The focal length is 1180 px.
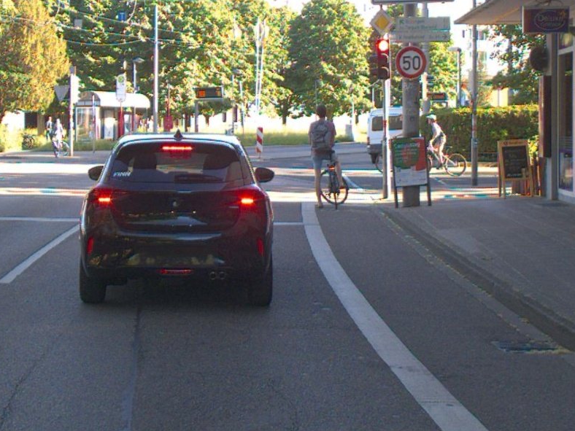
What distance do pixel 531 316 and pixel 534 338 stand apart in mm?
975

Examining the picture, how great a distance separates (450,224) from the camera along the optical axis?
56.0ft

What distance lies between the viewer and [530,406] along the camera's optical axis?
273 inches

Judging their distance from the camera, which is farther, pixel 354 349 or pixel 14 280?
pixel 14 280

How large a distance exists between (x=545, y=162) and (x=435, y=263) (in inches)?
417

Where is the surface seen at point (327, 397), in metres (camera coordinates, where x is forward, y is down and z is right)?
(7.09, 1.02, 0.23)

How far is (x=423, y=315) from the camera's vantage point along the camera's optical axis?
10.2 m

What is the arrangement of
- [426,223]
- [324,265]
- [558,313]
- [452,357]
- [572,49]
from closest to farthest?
[452,357]
[558,313]
[324,265]
[426,223]
[572,49]

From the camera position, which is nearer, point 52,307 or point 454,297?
point 52,307

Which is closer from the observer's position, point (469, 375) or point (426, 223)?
point (469, 375)

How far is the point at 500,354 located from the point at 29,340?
337 centimetres

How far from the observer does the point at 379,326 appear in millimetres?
9509

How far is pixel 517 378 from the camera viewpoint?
7.74 m

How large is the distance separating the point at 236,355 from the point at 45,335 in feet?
5.11

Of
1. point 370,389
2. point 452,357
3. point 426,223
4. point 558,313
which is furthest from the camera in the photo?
point 426,223

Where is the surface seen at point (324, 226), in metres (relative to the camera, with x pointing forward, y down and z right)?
(18.11, 0.16, 0.55)

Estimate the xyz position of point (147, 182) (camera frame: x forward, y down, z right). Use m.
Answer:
(9.82, -0.26, -1.17)

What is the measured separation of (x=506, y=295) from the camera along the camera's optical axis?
36.3ft

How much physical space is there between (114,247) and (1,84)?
5857 centimetres

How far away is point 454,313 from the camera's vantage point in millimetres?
10325

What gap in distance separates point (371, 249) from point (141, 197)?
5.49m

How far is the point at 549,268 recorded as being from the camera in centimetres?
1199

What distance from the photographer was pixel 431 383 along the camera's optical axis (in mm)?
7526
